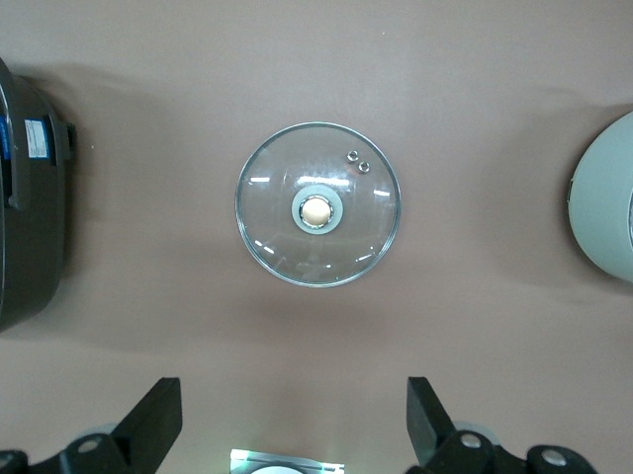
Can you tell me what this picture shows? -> A round glass lid with a pale knob lies on a plain greyish-beige surface, with a dark object at the left edge, a pale mint-green rounded object at the right edge, and black gripper fingers at the bottom.
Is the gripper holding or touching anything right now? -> No, the gripper's fingers are open and not holding anything.
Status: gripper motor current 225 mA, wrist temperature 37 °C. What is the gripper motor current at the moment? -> 225 mA
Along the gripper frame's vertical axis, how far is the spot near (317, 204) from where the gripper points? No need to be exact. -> Up by 80mm
